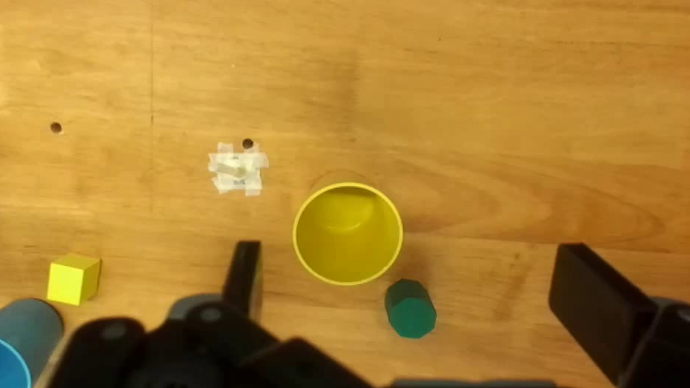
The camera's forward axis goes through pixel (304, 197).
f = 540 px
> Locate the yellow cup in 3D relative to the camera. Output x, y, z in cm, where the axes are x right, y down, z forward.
[4.0, 2.4, 46.8]
